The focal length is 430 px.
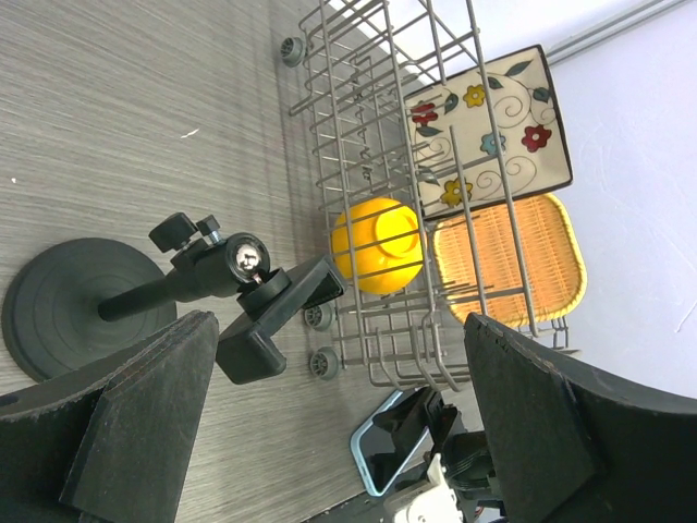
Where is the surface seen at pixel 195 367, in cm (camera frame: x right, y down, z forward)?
(-4.5, 3.1, 12.6)

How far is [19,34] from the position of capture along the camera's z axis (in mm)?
314

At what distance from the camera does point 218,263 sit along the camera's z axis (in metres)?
0.197

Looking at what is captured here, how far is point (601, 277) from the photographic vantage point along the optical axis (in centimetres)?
82.4

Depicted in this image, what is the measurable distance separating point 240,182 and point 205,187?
0.148 ft

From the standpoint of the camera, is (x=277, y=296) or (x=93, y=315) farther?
(x=93, y=315)

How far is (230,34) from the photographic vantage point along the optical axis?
487 millimetres

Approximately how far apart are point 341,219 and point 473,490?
294 mm

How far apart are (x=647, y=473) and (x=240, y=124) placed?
473 mm

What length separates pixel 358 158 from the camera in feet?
2.034

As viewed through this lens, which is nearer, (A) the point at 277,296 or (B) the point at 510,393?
(B) the point at 510,393

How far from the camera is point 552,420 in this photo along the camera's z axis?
0.087m

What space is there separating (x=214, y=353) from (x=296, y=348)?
1.025 feet

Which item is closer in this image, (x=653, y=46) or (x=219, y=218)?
(x=219, y=218)

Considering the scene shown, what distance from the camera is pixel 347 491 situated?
45.7 cm

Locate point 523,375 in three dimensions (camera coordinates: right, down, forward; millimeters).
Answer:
(41, 26, 101)

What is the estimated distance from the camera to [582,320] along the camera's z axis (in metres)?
0.837
